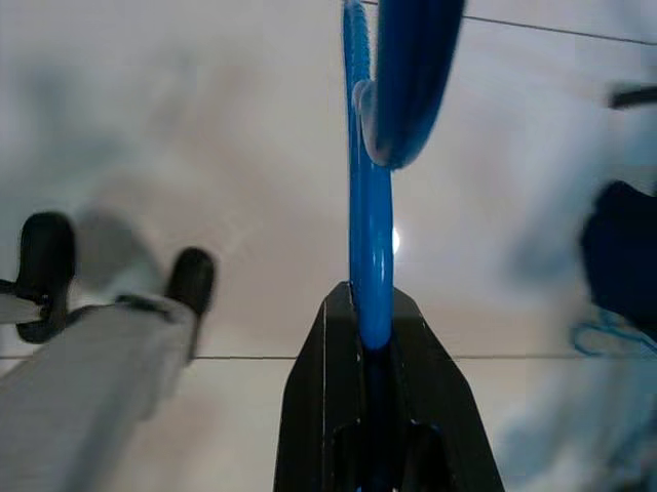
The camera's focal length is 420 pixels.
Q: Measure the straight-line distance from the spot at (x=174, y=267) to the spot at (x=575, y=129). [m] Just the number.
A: 0.766
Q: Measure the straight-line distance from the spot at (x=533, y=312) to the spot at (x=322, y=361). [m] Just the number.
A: 0.807
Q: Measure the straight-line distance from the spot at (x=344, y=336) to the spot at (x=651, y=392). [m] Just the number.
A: 1.011
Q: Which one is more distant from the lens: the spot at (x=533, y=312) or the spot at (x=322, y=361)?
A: spot at (x=533, y=312)
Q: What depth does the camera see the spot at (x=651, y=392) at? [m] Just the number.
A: 0.814
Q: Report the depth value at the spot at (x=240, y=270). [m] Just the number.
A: 0.651
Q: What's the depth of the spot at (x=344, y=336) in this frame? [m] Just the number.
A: 0.075
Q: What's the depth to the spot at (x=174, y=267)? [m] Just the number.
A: 0.621
